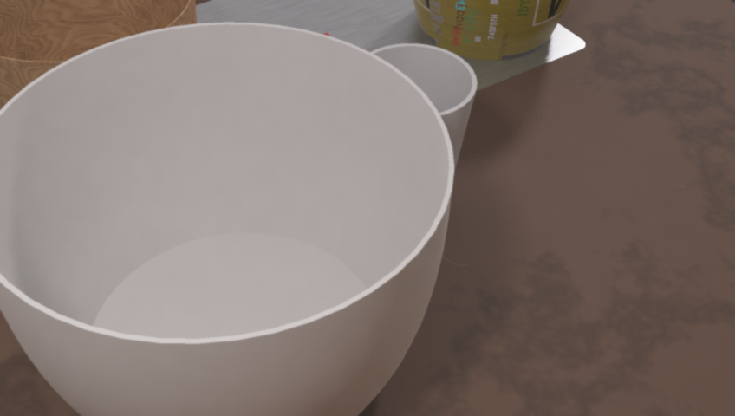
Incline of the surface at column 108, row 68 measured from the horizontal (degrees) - 90 deg
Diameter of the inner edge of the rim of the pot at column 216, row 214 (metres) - 0.245 m
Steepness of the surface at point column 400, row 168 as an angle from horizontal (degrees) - 84 deg
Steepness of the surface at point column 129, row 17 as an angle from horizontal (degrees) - 84 deg
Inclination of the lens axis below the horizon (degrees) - 44 deg
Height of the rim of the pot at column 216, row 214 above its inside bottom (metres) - 0.152 m
